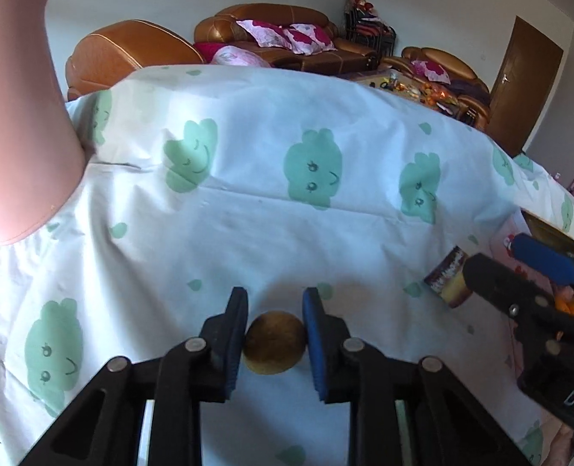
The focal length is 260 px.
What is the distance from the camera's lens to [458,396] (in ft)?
0.162

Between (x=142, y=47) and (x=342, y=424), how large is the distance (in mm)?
1137

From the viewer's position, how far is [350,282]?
0.152 meters

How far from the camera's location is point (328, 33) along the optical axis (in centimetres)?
257.4

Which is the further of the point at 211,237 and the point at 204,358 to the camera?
the point at 211,237

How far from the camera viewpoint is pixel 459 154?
0.629 ft

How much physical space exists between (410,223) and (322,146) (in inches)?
3.51

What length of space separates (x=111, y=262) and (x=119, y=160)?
0.356 ft

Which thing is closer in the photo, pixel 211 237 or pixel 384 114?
pixel 211 237

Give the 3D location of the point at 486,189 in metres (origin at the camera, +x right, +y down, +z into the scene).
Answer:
(0.196, -0.042, 0.199)

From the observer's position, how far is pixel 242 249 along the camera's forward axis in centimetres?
15.6

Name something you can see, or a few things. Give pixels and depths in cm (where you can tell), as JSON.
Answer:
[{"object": "tall pink kettle", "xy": [0, 109]}, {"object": "small round yellow-brown fruit", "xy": [274, 343], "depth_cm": 9.6}, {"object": "white tablecloth", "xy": [248, 212], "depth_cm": 17.6}, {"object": "pink-sided tin tray", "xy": [547, 229]}]

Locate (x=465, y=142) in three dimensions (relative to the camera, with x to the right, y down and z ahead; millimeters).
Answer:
(170, -84, 194)

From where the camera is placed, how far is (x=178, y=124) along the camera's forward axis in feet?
0.601

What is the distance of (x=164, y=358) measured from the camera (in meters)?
0.066

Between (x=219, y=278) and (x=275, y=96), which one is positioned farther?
(x=275, y=96)

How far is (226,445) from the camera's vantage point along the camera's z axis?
8.4cm

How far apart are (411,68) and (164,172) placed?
11.567ft
